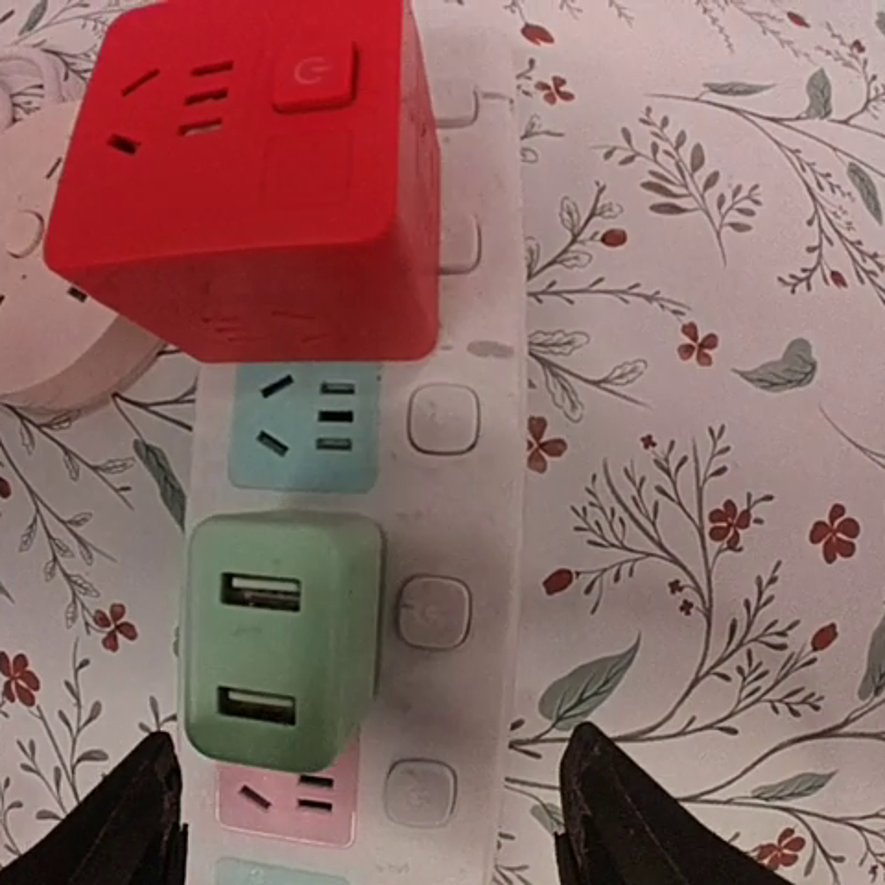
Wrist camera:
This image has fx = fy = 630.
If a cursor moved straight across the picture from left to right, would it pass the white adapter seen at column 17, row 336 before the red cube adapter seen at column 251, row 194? yes
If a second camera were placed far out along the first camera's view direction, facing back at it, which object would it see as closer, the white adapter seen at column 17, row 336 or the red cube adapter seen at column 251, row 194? the white adapter
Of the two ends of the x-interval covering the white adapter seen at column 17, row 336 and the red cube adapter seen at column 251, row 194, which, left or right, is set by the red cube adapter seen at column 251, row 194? right
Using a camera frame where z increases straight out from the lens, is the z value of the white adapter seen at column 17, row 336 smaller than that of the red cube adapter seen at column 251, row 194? no
